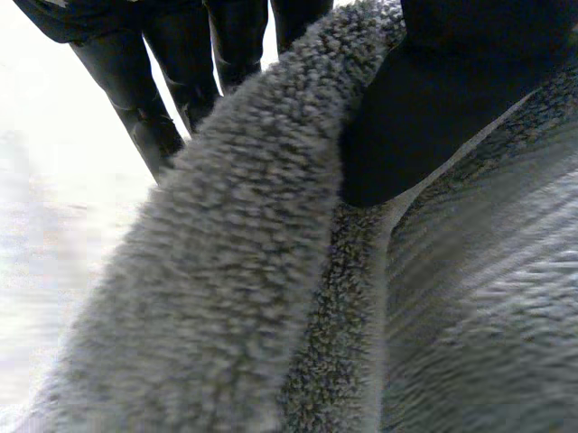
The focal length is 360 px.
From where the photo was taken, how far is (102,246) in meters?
0.58

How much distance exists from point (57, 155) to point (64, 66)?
0.17m

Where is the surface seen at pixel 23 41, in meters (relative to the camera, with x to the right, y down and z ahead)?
(-0.448, -0.301, 0.592)

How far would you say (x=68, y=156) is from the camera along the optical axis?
0.59 meters

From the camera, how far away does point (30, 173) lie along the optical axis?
551 mm

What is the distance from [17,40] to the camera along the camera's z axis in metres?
0.59

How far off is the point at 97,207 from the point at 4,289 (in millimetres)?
172

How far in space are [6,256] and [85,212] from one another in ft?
0.40

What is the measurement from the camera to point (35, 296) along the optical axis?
517mm

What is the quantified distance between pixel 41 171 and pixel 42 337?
0.26 m

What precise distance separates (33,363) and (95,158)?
332 millimetres

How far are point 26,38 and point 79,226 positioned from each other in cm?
33.6

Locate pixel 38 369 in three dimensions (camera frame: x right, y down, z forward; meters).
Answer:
(-0.357, 0.213, 0.499)

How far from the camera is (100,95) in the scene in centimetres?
64.0

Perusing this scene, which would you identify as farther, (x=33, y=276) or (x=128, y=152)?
(x=128, y=152)

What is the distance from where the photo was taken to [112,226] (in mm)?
599

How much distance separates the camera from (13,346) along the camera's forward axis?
491mm

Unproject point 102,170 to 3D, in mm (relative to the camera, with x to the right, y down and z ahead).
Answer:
(-326, -86, 612)

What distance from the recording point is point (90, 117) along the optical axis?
0.62 metres
